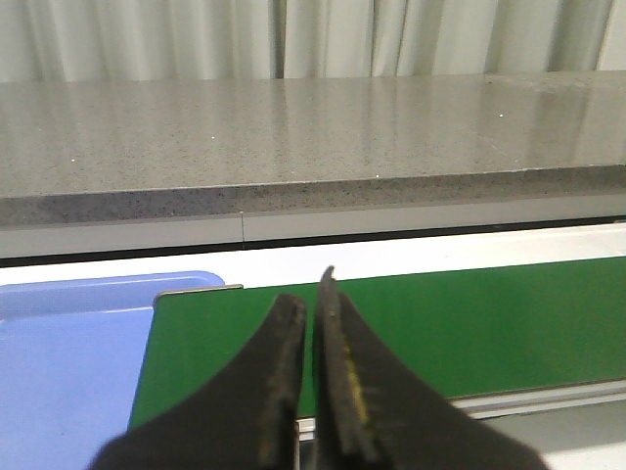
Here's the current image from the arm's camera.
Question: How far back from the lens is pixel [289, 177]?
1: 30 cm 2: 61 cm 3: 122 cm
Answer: 2

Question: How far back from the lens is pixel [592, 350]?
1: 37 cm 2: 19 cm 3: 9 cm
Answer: 1

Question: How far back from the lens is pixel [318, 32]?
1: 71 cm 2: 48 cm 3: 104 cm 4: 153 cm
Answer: 3

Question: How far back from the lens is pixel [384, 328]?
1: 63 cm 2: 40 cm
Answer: 2

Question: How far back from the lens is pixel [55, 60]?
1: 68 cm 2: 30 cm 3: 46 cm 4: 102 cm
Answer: 4

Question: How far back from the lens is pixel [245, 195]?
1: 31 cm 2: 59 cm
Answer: 2

